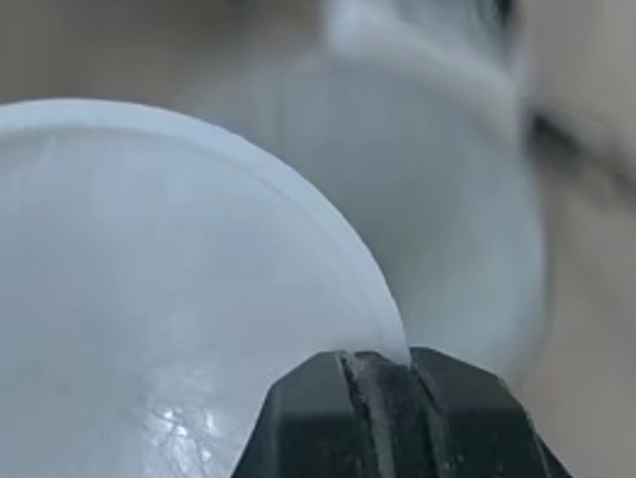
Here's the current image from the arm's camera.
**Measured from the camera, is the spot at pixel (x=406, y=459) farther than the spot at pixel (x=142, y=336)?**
no

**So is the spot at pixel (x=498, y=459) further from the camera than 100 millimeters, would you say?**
no

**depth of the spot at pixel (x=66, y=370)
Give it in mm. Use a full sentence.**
The distance between the lens and the spot at pixel (x=66, y=370) is 109 millimeters.

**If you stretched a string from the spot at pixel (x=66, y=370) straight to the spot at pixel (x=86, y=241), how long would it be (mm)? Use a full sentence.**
The distance from the spot at pixel (x=66, y=370) to the spot at pixel (x=86, y=241) is 15 millimeters.

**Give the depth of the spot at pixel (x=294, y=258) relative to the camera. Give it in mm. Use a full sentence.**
The spot at pixel (x=294, y=258) appears at a camera distance of 106 millimeters.

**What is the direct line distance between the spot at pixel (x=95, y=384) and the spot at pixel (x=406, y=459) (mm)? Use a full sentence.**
Taking depth into account, the spot at pixel (x=95, y=384) and the spot at pixel (x=406, y=459) are 51 millimeters apart.

